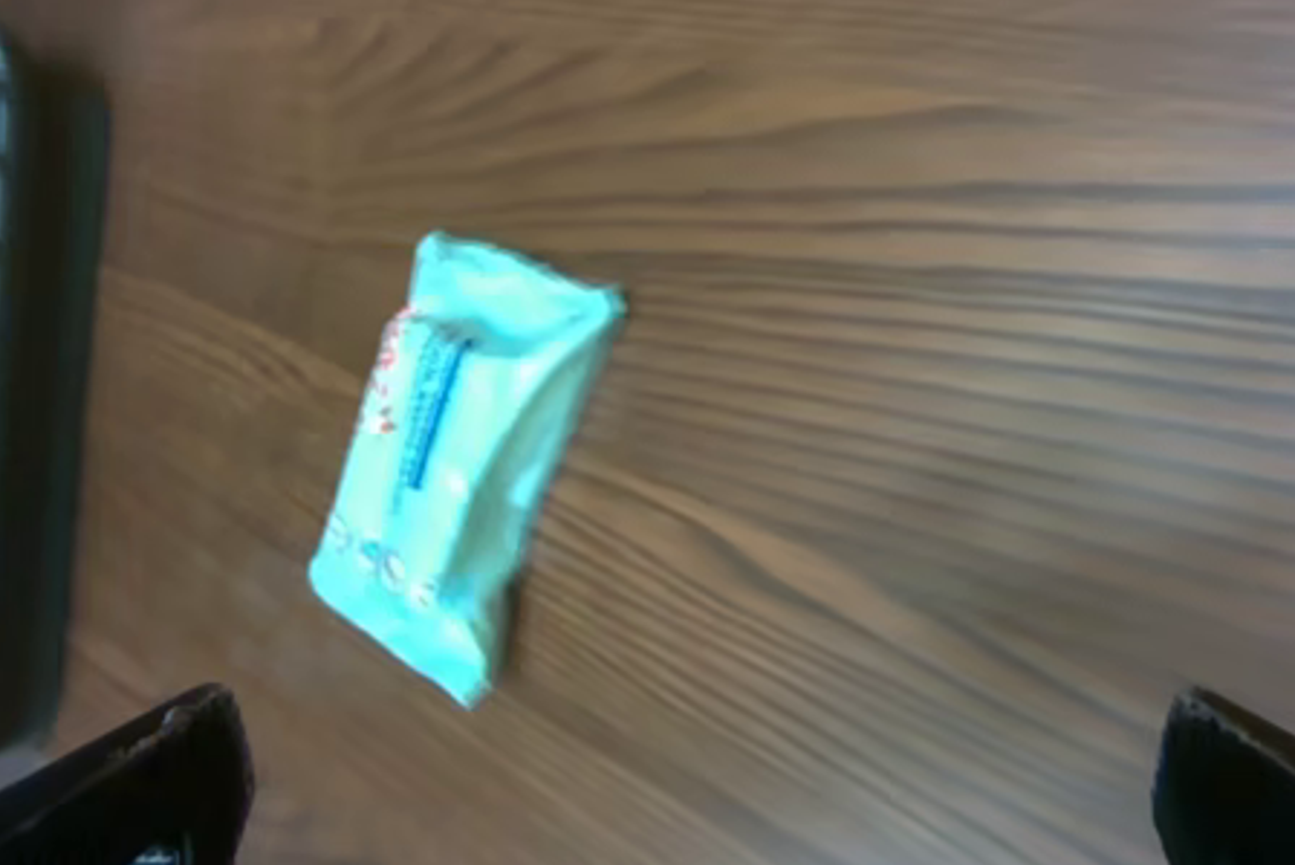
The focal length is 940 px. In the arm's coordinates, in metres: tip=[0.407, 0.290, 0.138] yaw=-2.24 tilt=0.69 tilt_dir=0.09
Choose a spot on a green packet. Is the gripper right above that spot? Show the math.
Green packet: at (495, 339)
Spot straight below the gripper: (1001, 573)
Gap right in the picture ~ -0.141 m
Gap up in the picture ~ 0.061 m
Picture right, in the arm's axes = (cos(yaw), sin(yaw)) = (cos(-2.24), sin(-2.24)) = (-0.620, -0.784)
Picture up, in the arm's axes = (-sin(yaw), cos(yaw)) = (0.784, -0.620)
Move = gap right * picture right + gap up * picture up = -0.141 * (-0.620, -0.784) + 0.061 * (0.784, -0.620) = (0.135, 0.073) m
Goal = tip + move = (0.407, 0.290) + (0.135, 0.073) = (0.542, 0.363) m
Length of the move = sqrt(0.135**2 + 0.073**2) = 0.153 m
Lined up (within 0.02 m)? 0.153 >= 0.02, so no
